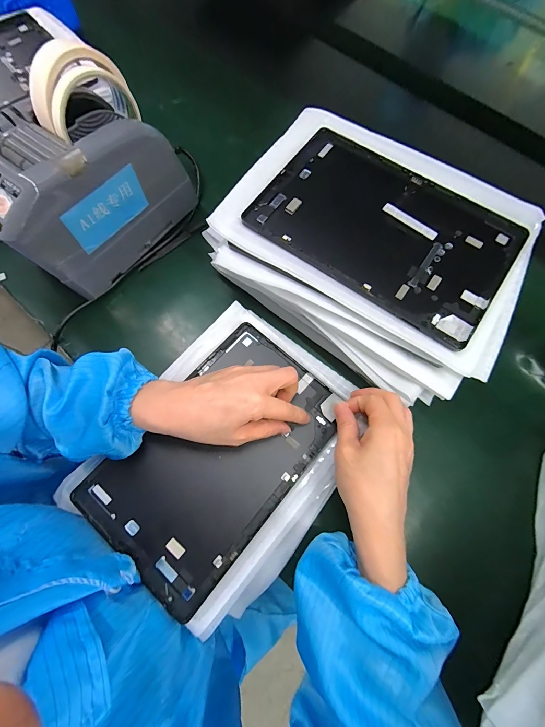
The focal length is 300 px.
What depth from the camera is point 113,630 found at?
7.56 inches

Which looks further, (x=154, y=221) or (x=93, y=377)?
(x=154, y=221)

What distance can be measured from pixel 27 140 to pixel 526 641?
0.587 metres

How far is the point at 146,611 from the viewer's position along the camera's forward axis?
229mm

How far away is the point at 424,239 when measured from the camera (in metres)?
0.298

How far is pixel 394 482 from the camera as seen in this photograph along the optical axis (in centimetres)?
23.4

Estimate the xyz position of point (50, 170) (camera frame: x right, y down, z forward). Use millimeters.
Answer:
(-189, -164, 252)

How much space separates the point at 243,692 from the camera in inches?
30.37

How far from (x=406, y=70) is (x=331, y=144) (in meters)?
0.364

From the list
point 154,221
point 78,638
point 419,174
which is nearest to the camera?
point 78,638

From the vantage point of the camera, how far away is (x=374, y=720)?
19.8 centimetres

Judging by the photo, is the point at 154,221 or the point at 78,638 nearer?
the point at 78,638

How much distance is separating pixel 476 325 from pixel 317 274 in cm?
15.1

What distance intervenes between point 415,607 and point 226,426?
0.630 feet

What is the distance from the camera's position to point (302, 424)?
0.996ft

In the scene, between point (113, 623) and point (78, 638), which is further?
point (113, 623)

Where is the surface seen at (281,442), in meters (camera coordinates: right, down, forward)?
(0.010, 0.083, 0.309)

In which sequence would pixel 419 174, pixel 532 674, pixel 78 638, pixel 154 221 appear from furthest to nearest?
pixel 154 221 → pixel 419 174 → pixel 532 674 → pixel 78 638

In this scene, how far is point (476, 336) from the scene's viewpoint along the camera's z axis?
0.863 ft

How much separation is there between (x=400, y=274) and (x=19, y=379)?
35.5 centimetres

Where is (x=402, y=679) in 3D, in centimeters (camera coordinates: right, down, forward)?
(8.6, 21.0, 19.6)

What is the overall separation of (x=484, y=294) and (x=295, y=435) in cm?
22.5

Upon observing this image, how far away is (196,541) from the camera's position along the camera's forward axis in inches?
10.77
